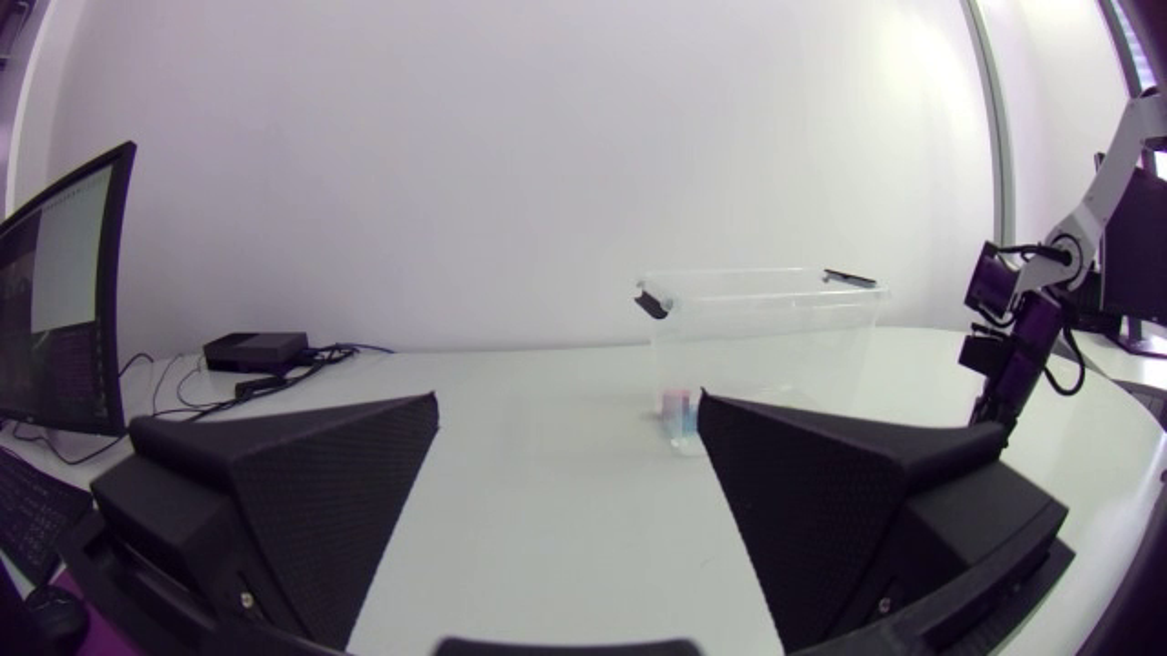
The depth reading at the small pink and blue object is 41 cm.
